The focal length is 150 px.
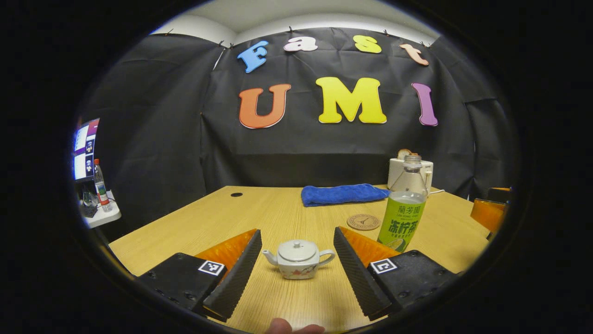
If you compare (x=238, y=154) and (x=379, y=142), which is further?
(x=238, y=154)

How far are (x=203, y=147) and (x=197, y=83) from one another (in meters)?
0.517

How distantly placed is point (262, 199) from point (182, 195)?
52.7 centimetres

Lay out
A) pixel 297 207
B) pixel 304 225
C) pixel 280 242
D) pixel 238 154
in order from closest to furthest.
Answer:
pixel 280 242, pixel 304 225, pixel 297 207, pixel 238 154

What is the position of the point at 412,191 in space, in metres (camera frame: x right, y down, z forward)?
(0.141, 0.029, 0.138)

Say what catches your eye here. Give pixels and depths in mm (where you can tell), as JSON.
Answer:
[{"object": "folded blue cloth", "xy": [343, 193], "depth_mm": 519}, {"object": "round coaster", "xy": [363, 222], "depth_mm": 334}, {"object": "water bottle", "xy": [403, 206]}, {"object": "teapot", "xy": [298, 259], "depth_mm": 154}, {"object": "wooden table", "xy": [259, 208], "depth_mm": 467}, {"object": "white toaster", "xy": [394, 173], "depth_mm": 530}]

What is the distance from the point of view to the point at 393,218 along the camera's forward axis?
0.152m

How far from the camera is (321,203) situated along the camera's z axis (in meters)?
0.490

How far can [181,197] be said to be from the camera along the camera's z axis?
0.649 m

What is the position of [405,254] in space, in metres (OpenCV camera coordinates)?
(0.072, 0.063, 0.062)

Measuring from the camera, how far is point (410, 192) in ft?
0.457

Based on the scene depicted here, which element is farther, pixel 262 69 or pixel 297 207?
pixel 262 69

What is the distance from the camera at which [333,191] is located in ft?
1.817

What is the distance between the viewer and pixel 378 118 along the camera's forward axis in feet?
1.961

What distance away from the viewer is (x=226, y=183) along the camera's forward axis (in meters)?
0.810

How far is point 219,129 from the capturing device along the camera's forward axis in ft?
2.501

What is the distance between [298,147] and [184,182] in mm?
680

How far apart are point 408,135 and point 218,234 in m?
0.881
